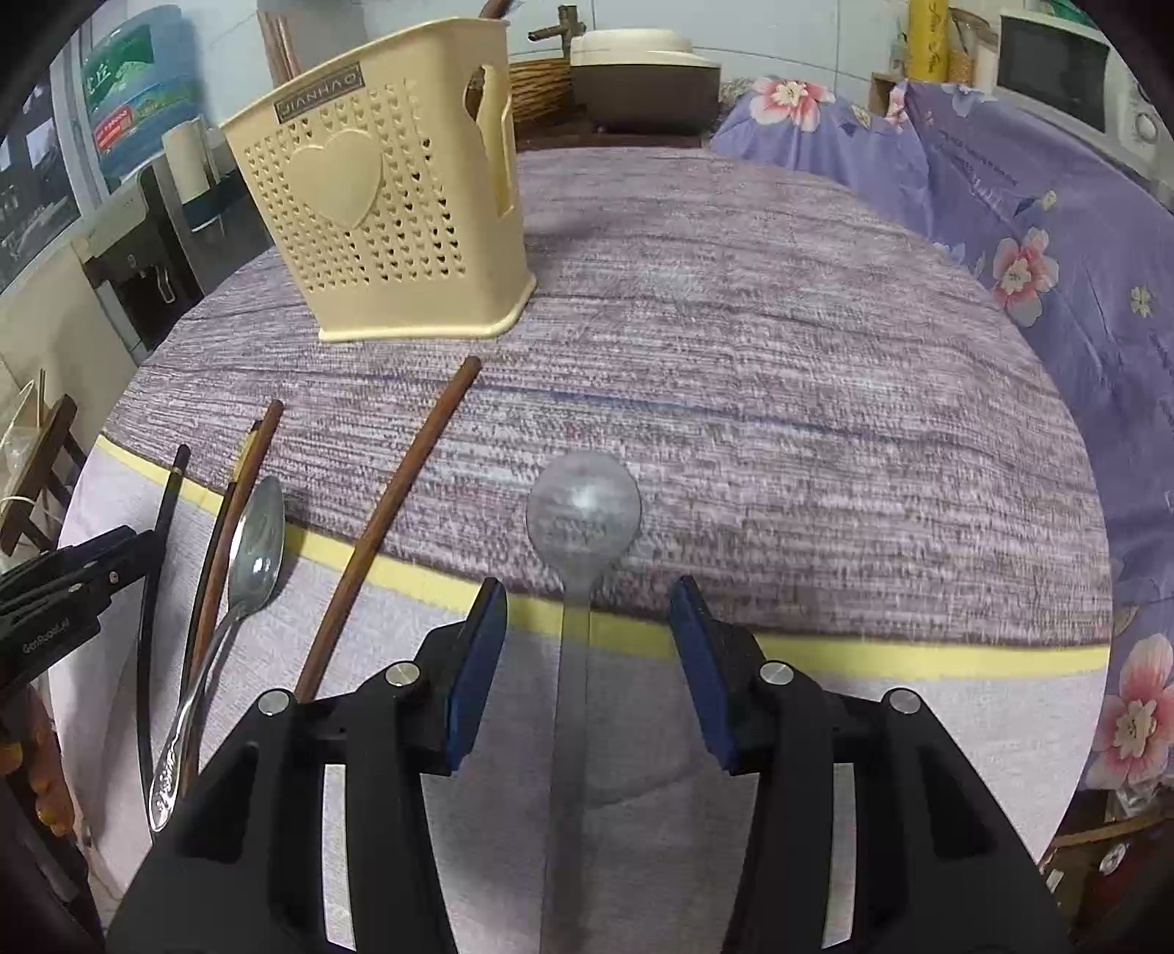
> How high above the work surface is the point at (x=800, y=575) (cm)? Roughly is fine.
Its height is 0 centimeters.
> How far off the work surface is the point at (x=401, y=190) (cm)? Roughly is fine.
Its height is 8 centimeters.
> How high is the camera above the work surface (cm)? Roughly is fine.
The camera is at 13 centimeters.
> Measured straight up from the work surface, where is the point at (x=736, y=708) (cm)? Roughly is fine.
It's 4 centimeters up.
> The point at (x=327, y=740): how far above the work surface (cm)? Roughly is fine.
It's 5 centimeters up.
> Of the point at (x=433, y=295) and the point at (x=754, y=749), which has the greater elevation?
It's the point at (x=754, y=749).
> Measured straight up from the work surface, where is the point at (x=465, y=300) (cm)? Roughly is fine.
Its height is 2 centimeters.
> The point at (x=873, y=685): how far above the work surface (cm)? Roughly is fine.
It's 0 centimeters up.
